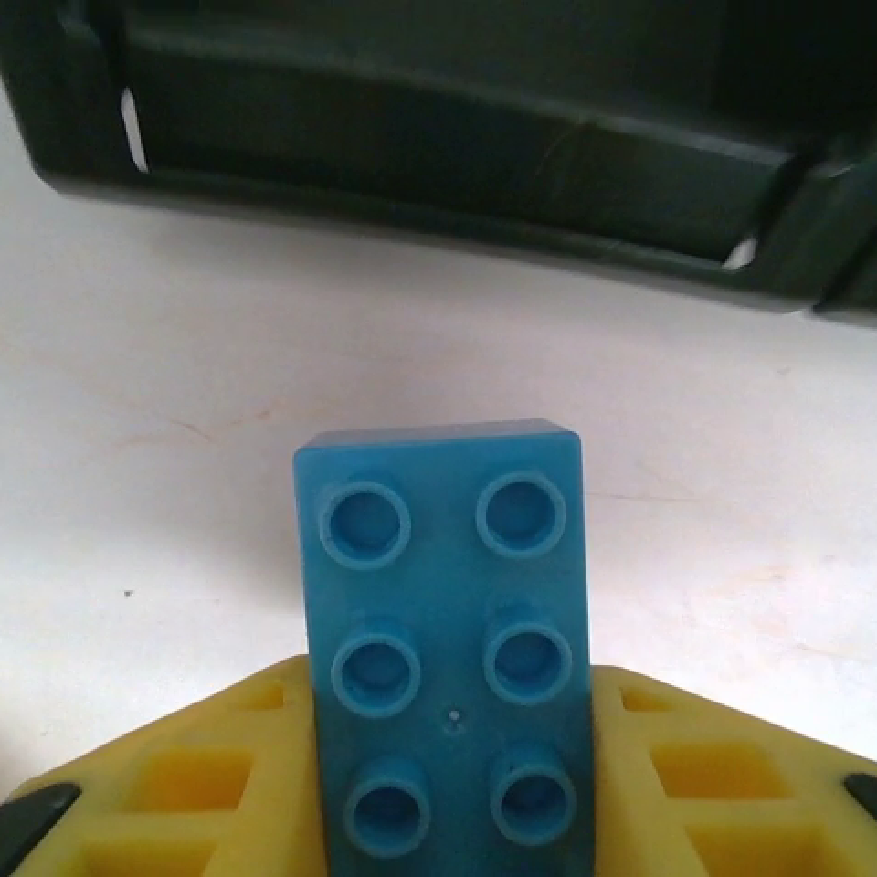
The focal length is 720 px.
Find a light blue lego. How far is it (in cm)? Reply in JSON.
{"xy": [444, 534], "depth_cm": 7.7}
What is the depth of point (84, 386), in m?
0.133
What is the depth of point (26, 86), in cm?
9.3
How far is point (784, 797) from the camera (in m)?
0.061
